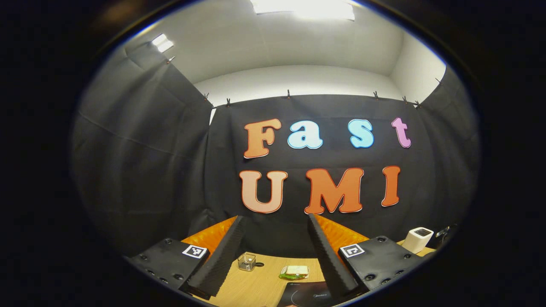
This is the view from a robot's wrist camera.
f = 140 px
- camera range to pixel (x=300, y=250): 65 cm
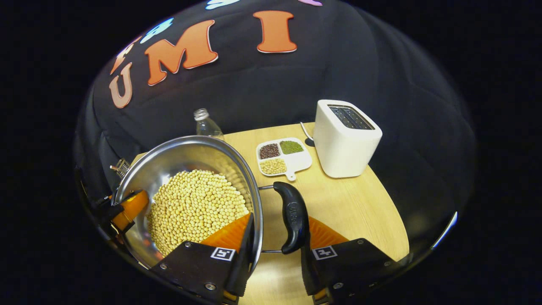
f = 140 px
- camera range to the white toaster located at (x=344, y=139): 25 cm
